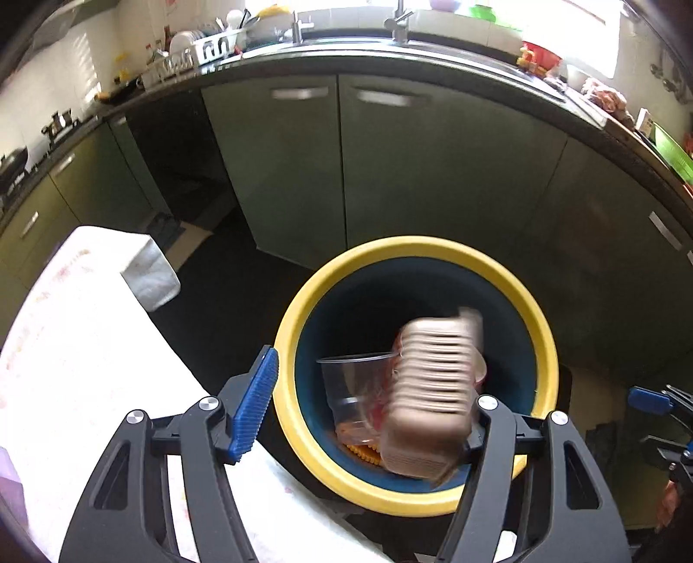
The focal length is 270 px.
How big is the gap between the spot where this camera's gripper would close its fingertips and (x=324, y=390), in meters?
0.12

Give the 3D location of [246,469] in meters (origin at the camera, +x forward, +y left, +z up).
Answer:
(0.126, 0.059, -0.112)

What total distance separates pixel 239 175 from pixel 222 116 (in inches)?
7.85

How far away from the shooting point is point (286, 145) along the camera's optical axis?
54.1 cm

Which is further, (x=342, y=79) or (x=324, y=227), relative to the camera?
(x=324, y=227)

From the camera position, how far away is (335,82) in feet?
1.21

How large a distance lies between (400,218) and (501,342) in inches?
16.07

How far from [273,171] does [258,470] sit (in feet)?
2.17

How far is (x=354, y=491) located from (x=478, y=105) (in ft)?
1.56

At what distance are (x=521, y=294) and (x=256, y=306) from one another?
889mm

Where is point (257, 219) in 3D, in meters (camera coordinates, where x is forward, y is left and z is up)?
(0.852, 0.291, 0.223)

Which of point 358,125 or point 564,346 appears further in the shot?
point 564,346

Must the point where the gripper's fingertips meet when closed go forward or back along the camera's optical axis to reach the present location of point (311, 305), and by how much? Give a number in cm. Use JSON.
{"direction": "forward", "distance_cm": 8.9}

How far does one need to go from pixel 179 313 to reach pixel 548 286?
4.134 ft

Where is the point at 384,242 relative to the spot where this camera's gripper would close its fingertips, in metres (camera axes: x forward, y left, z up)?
(0.111, -0.038, 0.075)

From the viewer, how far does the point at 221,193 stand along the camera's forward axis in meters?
0.82

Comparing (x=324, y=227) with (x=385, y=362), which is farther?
(x=324, y=227)

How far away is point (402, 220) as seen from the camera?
0.57 meters

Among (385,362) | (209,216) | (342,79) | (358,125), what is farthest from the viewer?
(209,216)

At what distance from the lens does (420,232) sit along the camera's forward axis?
0.58m

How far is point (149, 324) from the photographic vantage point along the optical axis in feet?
0.61

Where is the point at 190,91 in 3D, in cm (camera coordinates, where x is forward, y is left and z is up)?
(47.8, 40.8, 51.7)

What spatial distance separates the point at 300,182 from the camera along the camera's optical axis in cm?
62.2

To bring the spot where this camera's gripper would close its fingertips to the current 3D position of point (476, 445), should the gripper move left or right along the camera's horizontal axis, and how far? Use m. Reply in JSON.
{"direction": "right", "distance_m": 0.040}

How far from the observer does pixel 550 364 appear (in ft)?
0.53

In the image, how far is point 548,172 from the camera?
313 millimetres

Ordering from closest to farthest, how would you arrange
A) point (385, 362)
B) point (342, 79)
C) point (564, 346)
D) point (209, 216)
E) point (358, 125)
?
point (385, 362)
point (342, 79)
point (358, 125)
point (564, 346)
point (209, 216)
